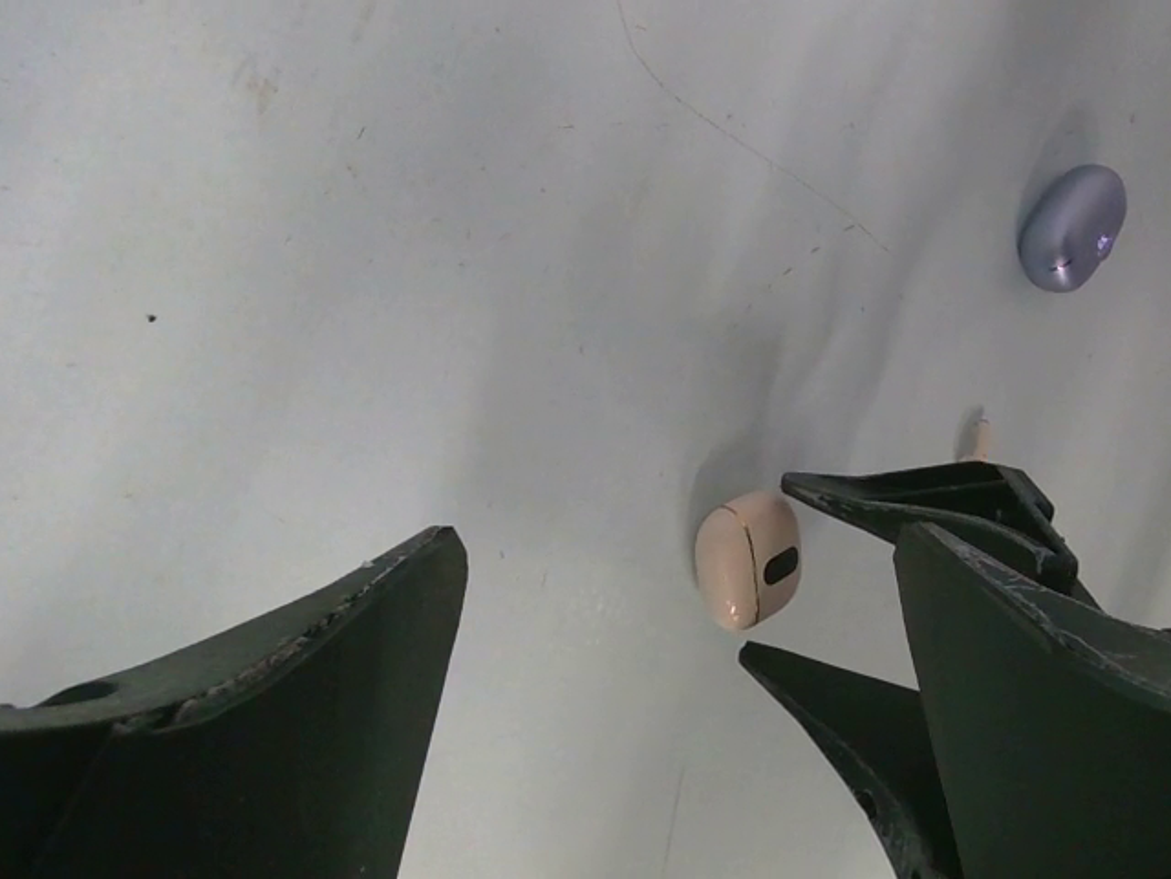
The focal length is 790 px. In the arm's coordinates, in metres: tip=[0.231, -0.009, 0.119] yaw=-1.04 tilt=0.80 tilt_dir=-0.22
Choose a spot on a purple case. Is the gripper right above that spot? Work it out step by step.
Purple case: at (1073, 226)
Spot straight below the gripper: (464, 409)
Gap right in the image ≈ 0.289 m
Gap up in the image ≈ 0.044 m
Image right, in the arm's axes = (cos(yaw), sin(yaw)) = (cos(-1.04), sin(-1.04)) = (0.506, -0.862)
Image up, in the arm's axes = (-sin(yaw), cos(yaw)) = (0.862, 0.506)
Move = gap right × image right + gap up × image up = 0.289 × (0.506, -0.862) + 0.044 × (0.862, 0.506) = (0.184, -0.227) m
Target = tip + move = (0.231, -0.009) + (0.184, -0.227) = (0.415, -0.236) m
Distance to move = √(0.184² + (-0.227)²) = 0.292 m
Lined up (within 0.02 m)? 0.292 ≥ 0.02, so no
